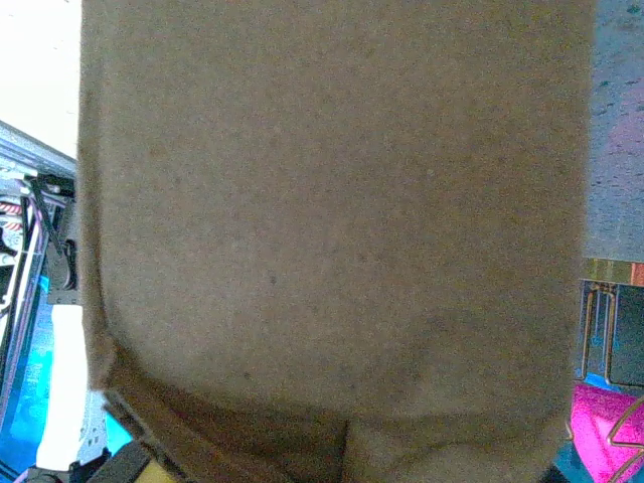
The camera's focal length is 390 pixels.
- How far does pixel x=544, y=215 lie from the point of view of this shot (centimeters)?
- Around 5.9 cm.
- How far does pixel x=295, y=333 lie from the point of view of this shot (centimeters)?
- Around 6.2 cm.
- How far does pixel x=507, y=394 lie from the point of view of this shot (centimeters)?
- Around 6.0 cm.
